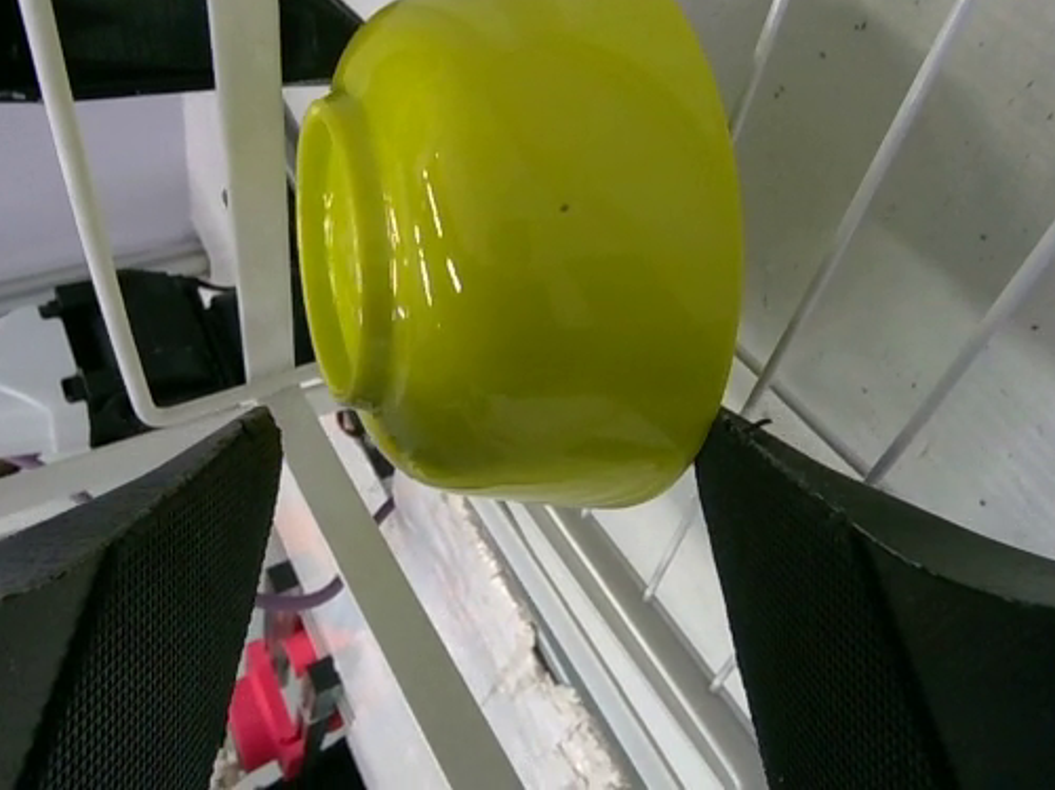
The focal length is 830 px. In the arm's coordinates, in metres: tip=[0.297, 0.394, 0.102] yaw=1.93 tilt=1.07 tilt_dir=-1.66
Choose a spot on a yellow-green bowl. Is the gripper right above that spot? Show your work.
Yellow-green bowl: at (525, 222)
Where the gripper would land: (801, 290)
Error right in the image ~ 0.019 m (measured in the arm's xy plane; from this camera angle, the point appears left of the landing spot)
Error up in the image ~ 0.042 m
Image right, in the arm's axes = (cos(yaw), sin(yaw)) = (cos(1.93), sin(1.93)) = (-0.352, 0.936)
Image up, in the arm's axes = (-sin(yaw), cos(yaw)) = (-0.936, -0.352)
Move = error right * image right + error up * image up = 0.019 * (-0.352, 0.936) + 0.042 * (-0.936, -0.352) = (-0.046, 0.003) m
Goal = tip + move = (0.297, 0.394) + (-0.046, 0.003) = (0.251, 0.397) m
Length of the move = sqrt((-0.046)**2 + 0.003**2) = 0.046 m
Lined up (within 0.02 m)? 0.046 >= 0.02, so no
